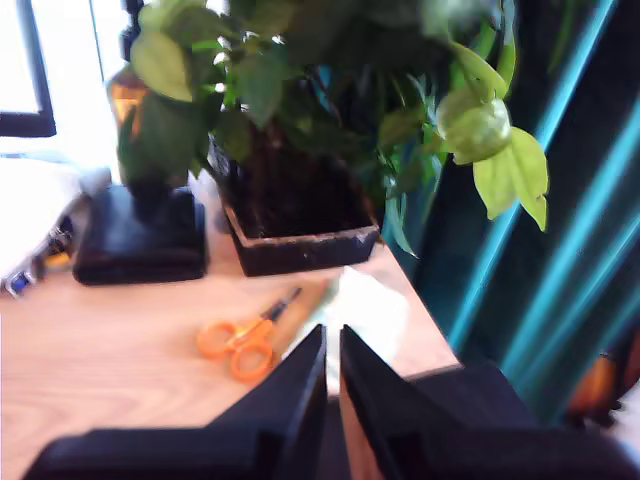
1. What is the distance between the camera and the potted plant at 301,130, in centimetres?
approx. 32.7 cm
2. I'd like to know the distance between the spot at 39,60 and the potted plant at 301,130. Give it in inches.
approx. 6.6 in
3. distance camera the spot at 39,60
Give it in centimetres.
approx. 27.9 cm
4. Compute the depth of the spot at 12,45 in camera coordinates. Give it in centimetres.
approx. 27.0 cm
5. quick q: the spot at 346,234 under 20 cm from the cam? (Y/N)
N
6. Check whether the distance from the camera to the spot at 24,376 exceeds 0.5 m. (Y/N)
N
